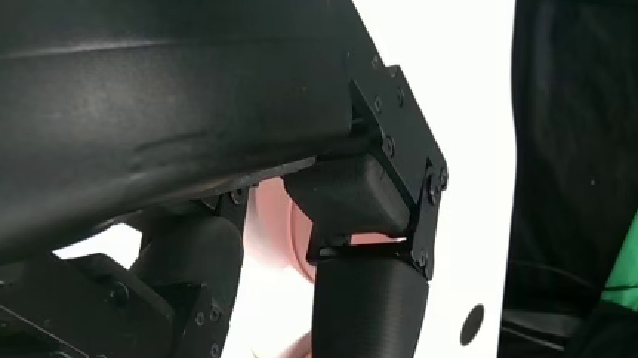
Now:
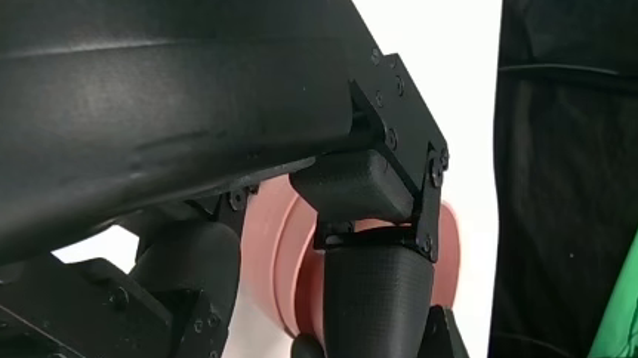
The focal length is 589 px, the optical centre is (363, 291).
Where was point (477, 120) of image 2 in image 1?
[494, 50]
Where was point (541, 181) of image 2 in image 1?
[562, 106]
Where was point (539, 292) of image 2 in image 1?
[558, 220]
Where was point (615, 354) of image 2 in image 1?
[633, 281]
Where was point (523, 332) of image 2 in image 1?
[541, 260]
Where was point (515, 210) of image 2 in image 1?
[535, 138]
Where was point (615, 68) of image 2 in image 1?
out of view
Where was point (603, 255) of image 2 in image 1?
[624, 182]
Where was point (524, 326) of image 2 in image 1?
[543, 255]
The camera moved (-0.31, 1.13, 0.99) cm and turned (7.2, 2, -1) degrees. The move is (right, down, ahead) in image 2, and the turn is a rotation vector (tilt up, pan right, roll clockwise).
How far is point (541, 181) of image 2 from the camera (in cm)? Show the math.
Same point in image 1: (562, 106)
Lens distortion: small
Corrected for the turn = (562, 106) rotated by (-7.2, -2, 1) degrees = (536, 189)
Shift in y = 189 - 181 = 8 px, too small to triangulate
Estimated depth ≈ 94.2 cm
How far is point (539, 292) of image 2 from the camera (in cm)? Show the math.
Same point in image 1: (558, 220)
Lens distortion: small
Corrected for the turn = (558, 220) rotated by (-7.2, -2, 1) degrees = (535, 298)
Shift in y = 298 - 292 = 6 px, too small to triangulate
Estimated depth ≈ 102.6 cm
